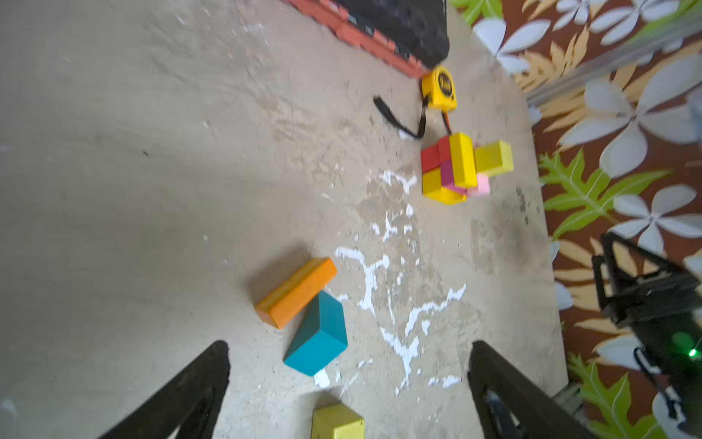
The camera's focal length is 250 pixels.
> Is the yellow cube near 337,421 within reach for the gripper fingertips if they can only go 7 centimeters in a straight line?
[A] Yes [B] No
[B] No
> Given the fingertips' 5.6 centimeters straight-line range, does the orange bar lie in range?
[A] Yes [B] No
[B] No
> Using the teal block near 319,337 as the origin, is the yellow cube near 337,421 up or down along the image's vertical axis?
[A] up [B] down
[B] down
